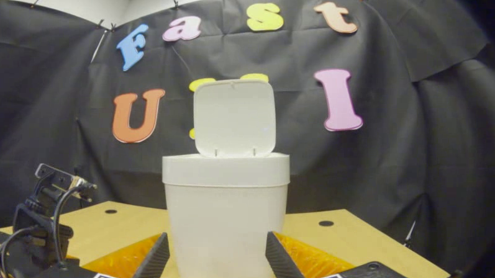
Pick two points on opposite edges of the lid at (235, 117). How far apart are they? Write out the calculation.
True size ≈ 18.7 cm
Opposite edges: (193, 119), (275, 116)
Size in pixels = √((275 − 193)² + (119 − 116)²) = 82 px
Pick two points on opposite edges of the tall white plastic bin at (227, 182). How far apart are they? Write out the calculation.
True size ≈ 17.8 cm
Opposite edges: (164, 184), (287, 184)
Size in pixels = 287 − 164 = 123 px
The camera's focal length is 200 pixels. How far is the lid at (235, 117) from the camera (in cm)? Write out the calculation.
Distance = focal length × true size / size in pixels = 200 × 18.7 / 82 = 45.6 cm
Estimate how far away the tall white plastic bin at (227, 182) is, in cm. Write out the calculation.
Distance = focal length × true size / size in pixels = 200 × 17.8 / 123 = 28.9 cm
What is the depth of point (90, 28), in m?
0.92
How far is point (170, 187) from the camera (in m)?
0.29
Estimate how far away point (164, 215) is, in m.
0.76
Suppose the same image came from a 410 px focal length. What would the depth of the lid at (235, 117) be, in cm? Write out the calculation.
Distance = focal length × true size / size in pixels = 410 × 18.7 / 82 = 93.5 cm
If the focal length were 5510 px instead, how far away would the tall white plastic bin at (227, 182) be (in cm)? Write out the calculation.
Distance = focal length × true size / size in pixels = 5510 × 17.8 / 123 = 797.4 cm
